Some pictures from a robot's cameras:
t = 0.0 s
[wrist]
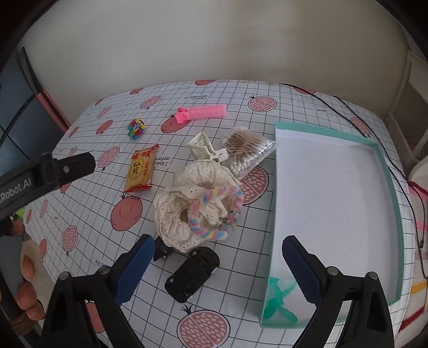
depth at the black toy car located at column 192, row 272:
16.5 cm
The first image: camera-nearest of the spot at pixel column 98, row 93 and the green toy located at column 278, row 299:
The green toy located at column 278, row 299
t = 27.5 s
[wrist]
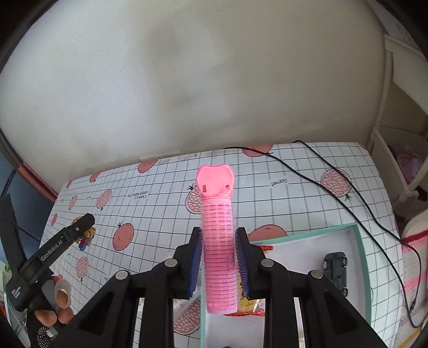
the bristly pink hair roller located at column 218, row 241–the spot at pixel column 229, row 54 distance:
33.5 cm
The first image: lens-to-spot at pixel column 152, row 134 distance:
33.4 cm
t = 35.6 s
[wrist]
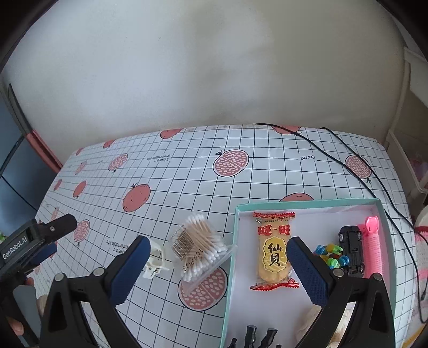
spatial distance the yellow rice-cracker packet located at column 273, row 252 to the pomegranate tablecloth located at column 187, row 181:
19.6 cm
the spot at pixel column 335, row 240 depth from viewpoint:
17.2 cm
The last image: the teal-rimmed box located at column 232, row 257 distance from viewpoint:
17.4 cm
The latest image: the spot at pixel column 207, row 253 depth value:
17.6 cm
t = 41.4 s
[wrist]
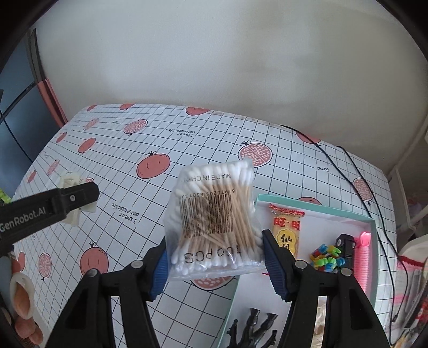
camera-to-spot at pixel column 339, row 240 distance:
18.1 cm
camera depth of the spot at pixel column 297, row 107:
36.8 cm
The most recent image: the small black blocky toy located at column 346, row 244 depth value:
17.2 cm
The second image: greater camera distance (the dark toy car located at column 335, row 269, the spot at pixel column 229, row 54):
The spot at pixel column 229, row 54
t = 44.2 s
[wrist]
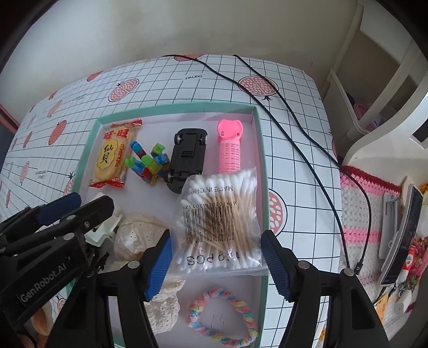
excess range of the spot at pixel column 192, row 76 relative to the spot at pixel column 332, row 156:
5.7 cm
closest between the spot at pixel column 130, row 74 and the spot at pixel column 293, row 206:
The spot at pixel column 293, row 206
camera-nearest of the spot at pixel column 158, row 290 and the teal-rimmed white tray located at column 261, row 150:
The spot at pixel column 158, row 290
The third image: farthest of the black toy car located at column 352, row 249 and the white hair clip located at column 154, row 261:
The white hair clip
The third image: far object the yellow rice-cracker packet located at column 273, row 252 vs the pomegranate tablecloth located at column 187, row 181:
The pomegranate tablecloth
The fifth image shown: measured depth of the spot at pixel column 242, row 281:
14.5 cm
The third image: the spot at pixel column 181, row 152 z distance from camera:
35.2 cm
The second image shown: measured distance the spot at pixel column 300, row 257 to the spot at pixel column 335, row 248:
5.8 cm
